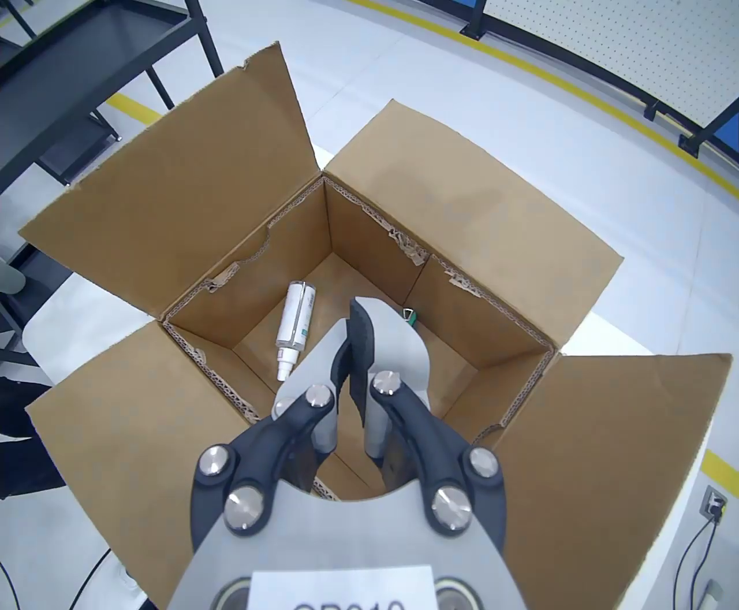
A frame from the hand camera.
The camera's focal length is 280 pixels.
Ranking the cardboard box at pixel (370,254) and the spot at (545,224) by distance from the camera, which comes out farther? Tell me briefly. Looks like the cardboard box at pixel (370,254).
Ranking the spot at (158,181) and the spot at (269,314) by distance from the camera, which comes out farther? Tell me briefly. Looks like the spot at (269,314).
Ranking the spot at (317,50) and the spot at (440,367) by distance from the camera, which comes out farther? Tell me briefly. Looks like the spot at (317,50).
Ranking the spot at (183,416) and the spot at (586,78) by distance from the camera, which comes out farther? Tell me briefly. Looks like the spot at (586,78).
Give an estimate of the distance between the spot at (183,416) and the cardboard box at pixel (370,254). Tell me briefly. Straight line: 0.260 m.
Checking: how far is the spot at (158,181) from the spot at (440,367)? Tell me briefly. They're about 0.371 m apart.
